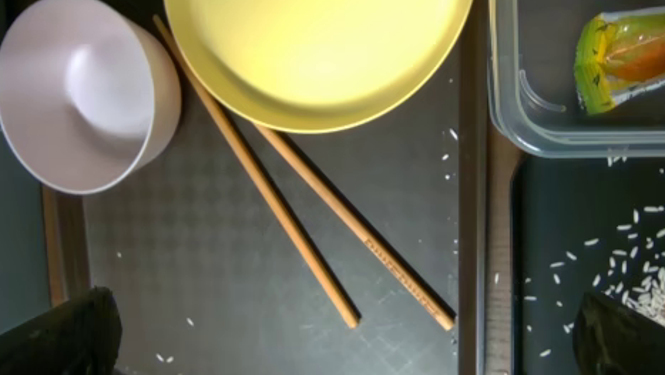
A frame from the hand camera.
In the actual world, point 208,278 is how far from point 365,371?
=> Around 0.124 metres.
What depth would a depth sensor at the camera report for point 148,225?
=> The depth is 0.335 metres.
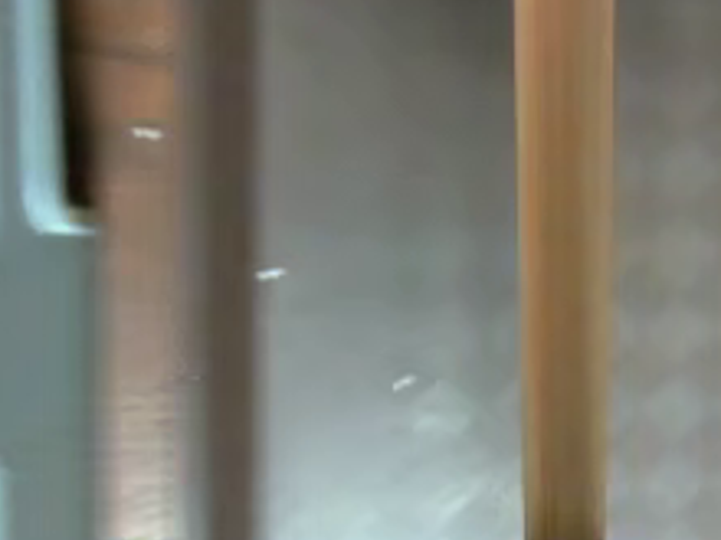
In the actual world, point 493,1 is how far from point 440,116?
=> Around 0.027 metres.
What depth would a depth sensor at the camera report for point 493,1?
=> The depth is 0.225 metres.
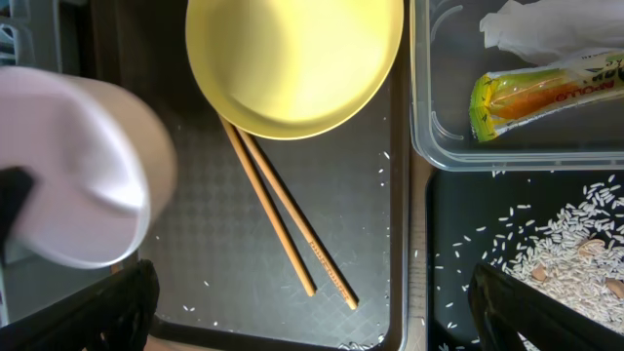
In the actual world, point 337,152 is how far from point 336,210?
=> Around 0.052 metres.
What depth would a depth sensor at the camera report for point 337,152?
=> The depth is 0.278 metres.
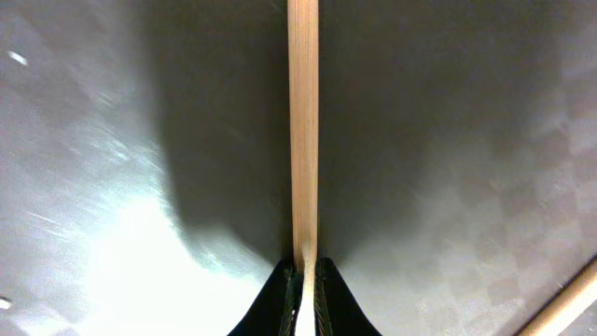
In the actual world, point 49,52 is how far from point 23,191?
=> Around 0.037 metres.
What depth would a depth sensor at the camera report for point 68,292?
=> The depth is 0.091 metres.
